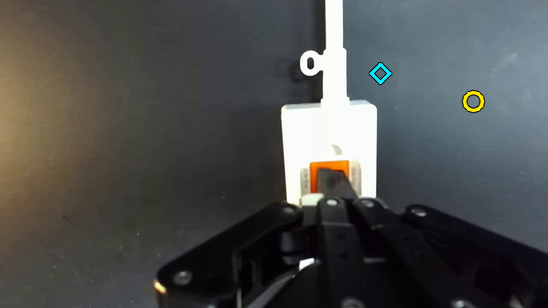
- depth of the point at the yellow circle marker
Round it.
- ~20 cm
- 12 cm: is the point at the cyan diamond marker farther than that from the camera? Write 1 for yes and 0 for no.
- 1
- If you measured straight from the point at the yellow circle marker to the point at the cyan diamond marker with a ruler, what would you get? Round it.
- ~6 cm
